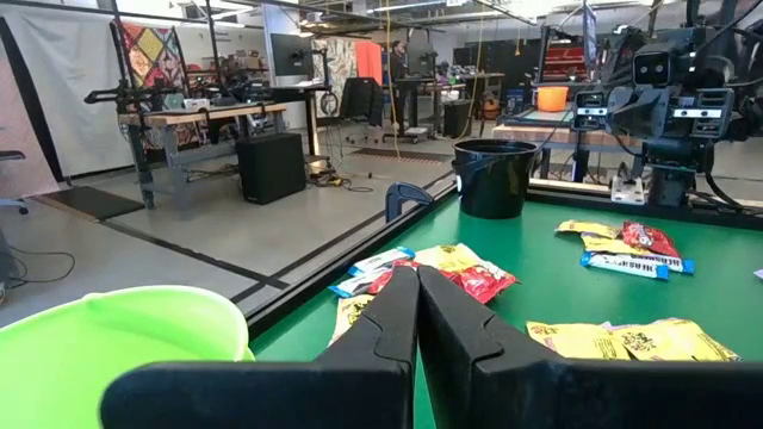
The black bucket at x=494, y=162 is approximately 12cm in width.
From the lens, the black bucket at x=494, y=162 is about 61cm away.
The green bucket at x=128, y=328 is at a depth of 25cm.
